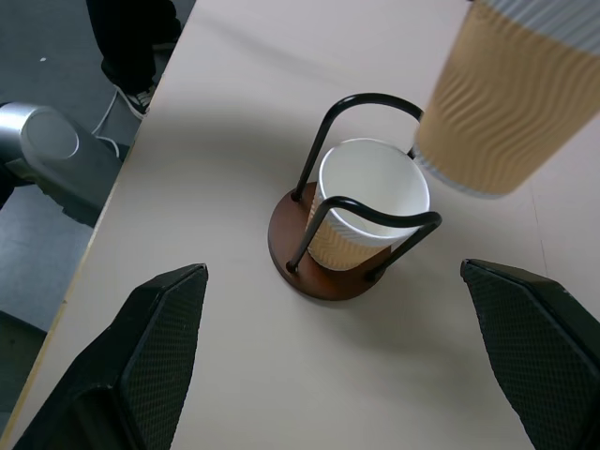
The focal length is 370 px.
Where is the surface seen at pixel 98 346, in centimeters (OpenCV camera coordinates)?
(-3.4, 2.1, 6.4)

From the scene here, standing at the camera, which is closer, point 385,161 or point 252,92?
point 385,161

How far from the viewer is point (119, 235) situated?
0.272 m

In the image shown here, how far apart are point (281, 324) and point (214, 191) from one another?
11.9 centimetres

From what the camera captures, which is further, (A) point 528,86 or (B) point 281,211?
(B) point 281,211

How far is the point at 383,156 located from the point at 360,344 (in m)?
0.139

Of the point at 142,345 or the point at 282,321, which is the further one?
the point at 282,321

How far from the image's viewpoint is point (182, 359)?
81 millimetres

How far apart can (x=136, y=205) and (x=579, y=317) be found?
0.919ft

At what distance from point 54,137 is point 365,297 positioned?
0.389 metres

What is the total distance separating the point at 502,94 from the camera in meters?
0.136

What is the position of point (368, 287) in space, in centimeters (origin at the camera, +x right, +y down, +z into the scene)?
(5.8, 4.9, 29.1)

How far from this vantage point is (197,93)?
0.349m

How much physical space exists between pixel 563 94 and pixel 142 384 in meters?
0.154

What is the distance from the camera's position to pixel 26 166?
40.9 centimetres

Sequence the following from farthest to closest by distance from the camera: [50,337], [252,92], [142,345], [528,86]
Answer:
[252,92] > [50,337] > [528,86] > [142,345]

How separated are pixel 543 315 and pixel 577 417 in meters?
0.017

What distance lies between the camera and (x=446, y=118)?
0.523ft

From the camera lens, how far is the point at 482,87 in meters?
0.140

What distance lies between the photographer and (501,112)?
0.140m

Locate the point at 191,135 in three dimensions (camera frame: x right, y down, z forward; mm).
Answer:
(-91, -79, 324)

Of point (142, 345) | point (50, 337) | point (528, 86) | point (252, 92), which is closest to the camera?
point (142, 345)

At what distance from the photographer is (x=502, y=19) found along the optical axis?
123 mm
